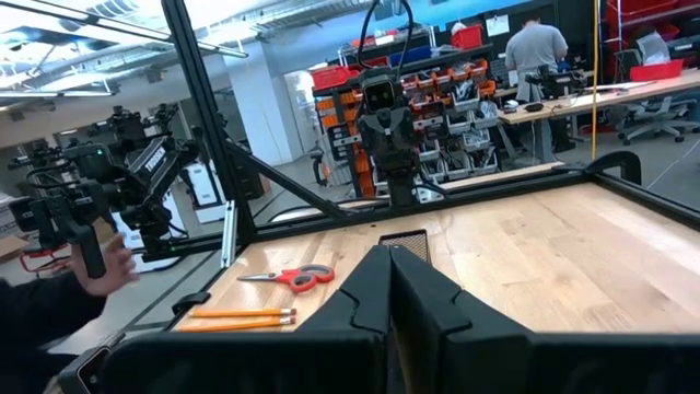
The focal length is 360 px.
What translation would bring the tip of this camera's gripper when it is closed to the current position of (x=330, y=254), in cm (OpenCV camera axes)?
(-4.9, 8.3, 52.7)

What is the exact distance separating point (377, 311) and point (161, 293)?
326.0 centimetres

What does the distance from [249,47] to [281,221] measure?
4.498 metres

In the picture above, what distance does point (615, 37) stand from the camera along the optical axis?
3.516m

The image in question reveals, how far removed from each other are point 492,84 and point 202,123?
6.164 feet

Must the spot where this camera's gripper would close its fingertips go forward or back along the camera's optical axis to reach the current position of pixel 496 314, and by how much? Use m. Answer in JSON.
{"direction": "back", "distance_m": 0.047}

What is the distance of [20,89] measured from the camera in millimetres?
4021

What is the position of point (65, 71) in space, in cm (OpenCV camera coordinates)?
(-346.1, -151.9, 419.7)

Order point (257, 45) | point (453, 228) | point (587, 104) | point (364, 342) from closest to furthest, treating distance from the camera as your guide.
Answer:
point (364, 342), point (453, 228), point (587, 104), point (257, 45)

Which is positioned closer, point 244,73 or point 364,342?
point 364,342

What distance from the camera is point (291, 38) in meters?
4.634

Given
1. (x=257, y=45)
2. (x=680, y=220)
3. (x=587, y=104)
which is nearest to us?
(x=680, y=220)

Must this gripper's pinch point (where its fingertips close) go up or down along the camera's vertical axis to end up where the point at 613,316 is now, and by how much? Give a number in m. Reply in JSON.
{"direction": "down", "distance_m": 0.097}

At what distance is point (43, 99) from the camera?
4194 millimetres

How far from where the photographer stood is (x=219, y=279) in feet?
2.118

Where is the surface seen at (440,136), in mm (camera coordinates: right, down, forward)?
(539, -378, 2160)

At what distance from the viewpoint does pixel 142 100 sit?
4.426 metres

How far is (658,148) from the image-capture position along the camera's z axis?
9.831 feet

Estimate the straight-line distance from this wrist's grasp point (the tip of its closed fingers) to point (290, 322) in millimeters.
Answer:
385

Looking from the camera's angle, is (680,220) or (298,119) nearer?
(680,220)

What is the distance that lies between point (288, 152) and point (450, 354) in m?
4.988

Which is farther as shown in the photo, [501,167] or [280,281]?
[501,167]

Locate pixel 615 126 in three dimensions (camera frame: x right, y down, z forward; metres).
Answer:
(2.559, -0.696, 3.396)

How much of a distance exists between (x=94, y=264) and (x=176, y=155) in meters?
0.511

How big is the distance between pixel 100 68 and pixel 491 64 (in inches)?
180.38

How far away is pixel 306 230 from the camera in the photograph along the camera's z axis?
0.775 m

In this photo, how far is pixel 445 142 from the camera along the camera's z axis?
86.41 inches
